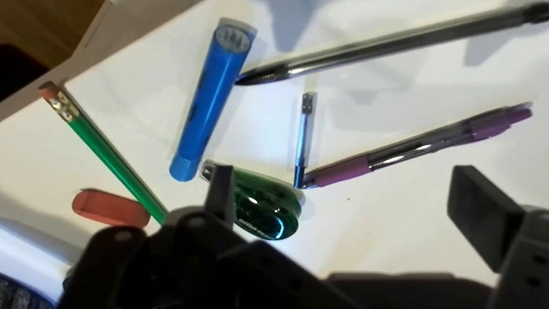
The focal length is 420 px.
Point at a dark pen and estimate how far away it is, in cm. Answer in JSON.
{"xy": [398, 42], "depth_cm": 18.5}
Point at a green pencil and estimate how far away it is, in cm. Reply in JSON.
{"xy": [117, 162], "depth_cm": 28.2}
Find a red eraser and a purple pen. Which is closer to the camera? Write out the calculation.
Red eraser: pixel (108, 208), depth: about 32.0 cm
Purple pen: pixel (420, 148), depth: about 23.4 cm
Compare the depths: 23.4 < 32.0
Closer: purple pen
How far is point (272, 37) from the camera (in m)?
0.195
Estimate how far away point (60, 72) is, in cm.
25.6
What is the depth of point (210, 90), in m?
0.208
